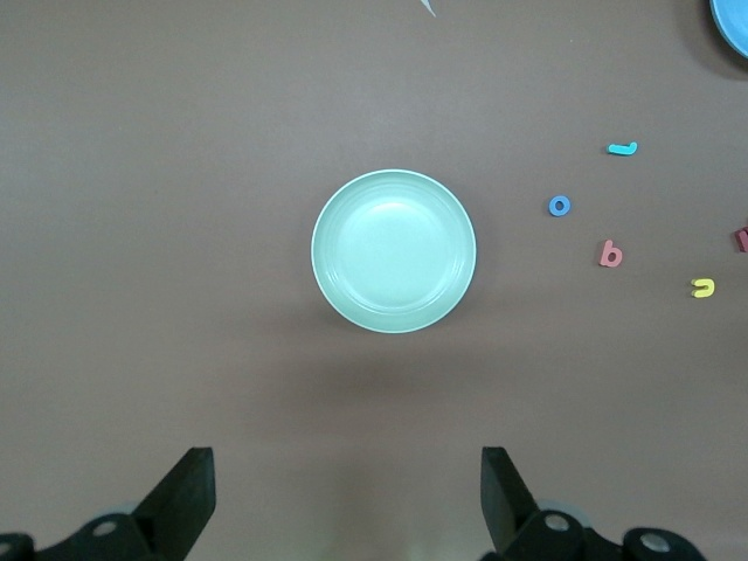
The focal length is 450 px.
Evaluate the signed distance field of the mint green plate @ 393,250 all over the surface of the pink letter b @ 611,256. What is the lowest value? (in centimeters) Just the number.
16
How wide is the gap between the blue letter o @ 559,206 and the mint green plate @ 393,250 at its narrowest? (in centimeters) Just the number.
10
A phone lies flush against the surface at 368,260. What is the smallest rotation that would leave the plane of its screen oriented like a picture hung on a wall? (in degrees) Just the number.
89
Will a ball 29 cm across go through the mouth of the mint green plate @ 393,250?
no
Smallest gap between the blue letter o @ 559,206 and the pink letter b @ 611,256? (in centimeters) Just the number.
6
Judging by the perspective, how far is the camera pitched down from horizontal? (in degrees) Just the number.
80
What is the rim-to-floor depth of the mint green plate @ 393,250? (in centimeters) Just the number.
2
